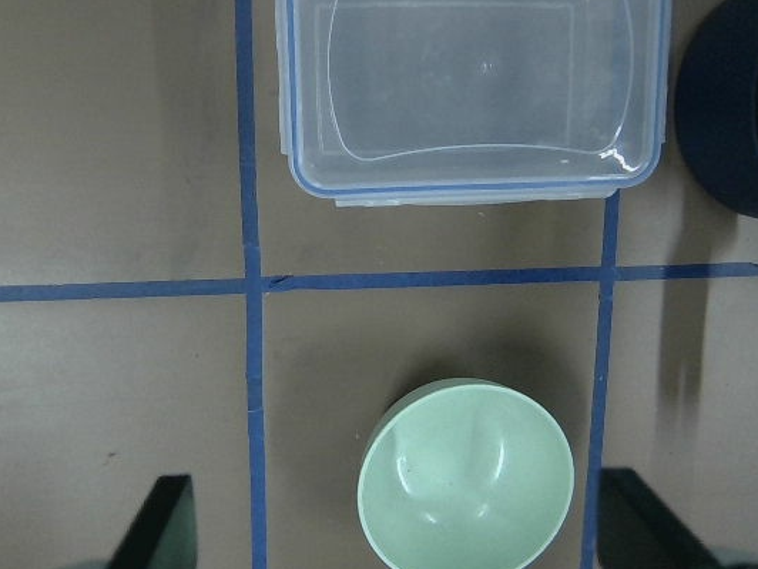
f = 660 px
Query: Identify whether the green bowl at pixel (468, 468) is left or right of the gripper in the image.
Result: right
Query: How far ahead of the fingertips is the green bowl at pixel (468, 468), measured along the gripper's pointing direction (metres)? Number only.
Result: 0.284
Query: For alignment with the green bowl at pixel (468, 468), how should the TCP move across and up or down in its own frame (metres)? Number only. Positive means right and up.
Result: [0.074, -0.127]
